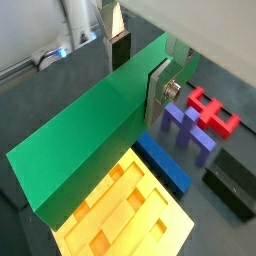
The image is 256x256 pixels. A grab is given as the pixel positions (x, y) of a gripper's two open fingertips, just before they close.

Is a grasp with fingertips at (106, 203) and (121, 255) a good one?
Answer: Yes

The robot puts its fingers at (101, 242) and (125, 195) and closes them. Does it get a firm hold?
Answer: Yes

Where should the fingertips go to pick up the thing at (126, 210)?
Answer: [[110, 208], [127, 235]]

